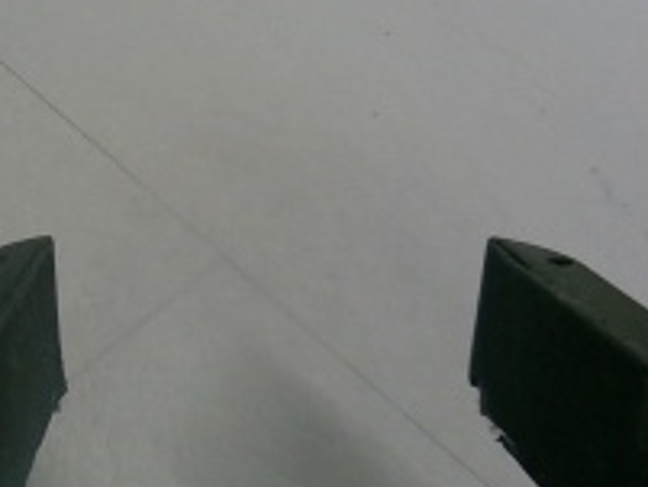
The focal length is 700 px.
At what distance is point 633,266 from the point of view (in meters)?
0.176

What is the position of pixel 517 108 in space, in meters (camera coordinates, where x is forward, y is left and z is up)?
(0.201, -0.051, 0.037)

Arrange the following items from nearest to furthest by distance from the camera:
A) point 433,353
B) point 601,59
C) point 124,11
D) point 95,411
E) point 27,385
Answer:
point 27,385 < point 95,411 < point 433,353 < point 124,11 < point 601,59

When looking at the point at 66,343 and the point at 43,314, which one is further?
the point at 66,343

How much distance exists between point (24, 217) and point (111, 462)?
0.201 feet

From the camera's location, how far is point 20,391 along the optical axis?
7.7 cm

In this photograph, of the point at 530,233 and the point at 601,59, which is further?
the point at 601,59

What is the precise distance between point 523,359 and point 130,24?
152mm

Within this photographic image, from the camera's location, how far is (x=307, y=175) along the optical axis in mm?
174

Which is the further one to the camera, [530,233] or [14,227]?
[530,233]

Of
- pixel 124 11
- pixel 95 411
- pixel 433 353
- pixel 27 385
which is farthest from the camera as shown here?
pixel 124 11

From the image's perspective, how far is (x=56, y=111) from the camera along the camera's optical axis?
172 millimetres

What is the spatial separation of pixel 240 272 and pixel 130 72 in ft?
0.227

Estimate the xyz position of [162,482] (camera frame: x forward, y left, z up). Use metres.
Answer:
(0.125, 0.030, -0.044)

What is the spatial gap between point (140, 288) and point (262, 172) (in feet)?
0.144

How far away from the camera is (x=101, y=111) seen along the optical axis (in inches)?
6.87

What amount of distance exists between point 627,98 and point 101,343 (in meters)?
0.159

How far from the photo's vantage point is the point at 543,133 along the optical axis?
19.7cm

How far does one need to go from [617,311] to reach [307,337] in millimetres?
76

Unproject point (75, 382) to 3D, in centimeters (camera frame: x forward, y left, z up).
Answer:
(13.3, 4.9, -2.8)

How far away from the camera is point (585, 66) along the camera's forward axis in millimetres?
216

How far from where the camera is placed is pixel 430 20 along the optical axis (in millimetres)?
217

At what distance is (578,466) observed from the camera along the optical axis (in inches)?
3.27
